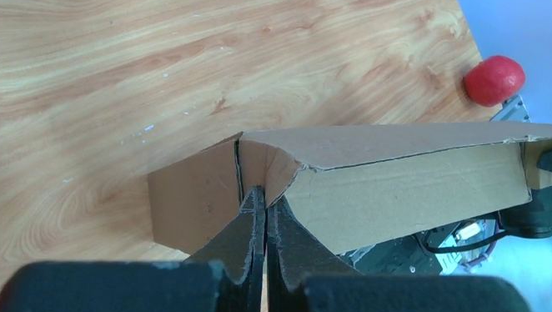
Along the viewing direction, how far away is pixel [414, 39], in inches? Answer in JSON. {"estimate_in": 21.5}
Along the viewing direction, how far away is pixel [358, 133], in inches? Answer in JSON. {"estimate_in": 7.1}
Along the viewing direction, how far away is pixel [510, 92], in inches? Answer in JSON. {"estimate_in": 21.4}
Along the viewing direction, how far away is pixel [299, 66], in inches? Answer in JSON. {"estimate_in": 16.6}
